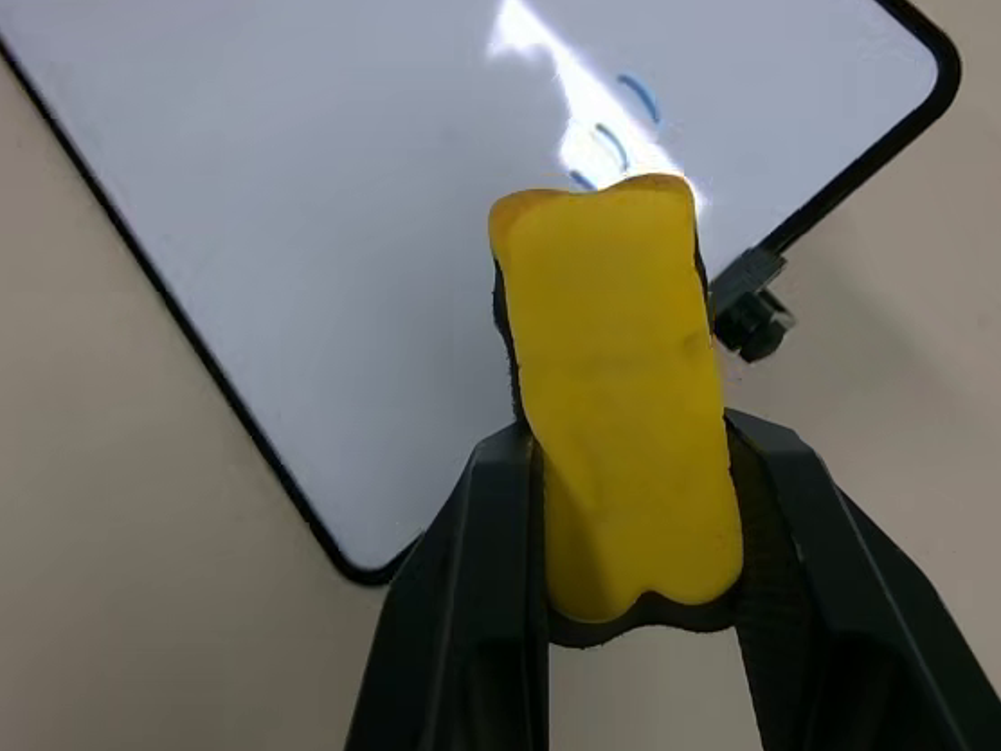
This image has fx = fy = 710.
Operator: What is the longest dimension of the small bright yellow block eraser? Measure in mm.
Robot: 53 mm
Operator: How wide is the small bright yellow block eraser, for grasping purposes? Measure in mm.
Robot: 24 mm
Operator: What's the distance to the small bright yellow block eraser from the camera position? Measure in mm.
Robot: 86 mm
